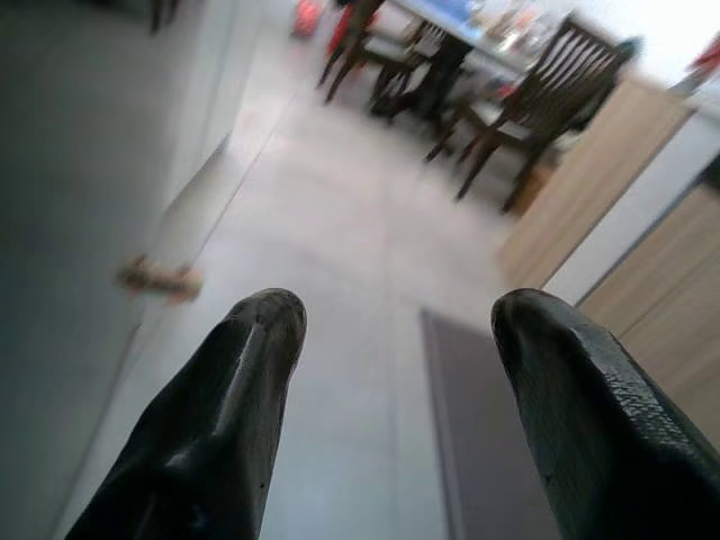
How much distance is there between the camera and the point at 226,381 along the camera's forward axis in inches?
2.54

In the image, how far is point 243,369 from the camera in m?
0.068

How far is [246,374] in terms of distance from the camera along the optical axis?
0.221 feet

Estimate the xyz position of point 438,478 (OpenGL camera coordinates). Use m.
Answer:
(0.166, -0.451, -0.955)

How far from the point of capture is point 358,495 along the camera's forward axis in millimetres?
876

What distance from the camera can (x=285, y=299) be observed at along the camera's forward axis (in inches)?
4.49

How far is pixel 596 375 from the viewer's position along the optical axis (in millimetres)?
67

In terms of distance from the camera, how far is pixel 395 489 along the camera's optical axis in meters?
0.909

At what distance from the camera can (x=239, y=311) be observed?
0.108 meters

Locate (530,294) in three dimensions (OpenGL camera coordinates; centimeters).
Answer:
(3.8, -0.6, -10.0)

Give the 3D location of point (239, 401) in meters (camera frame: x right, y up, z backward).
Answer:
(-0.017, -0.019, -0.063)

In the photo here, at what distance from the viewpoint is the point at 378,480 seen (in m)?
0.909
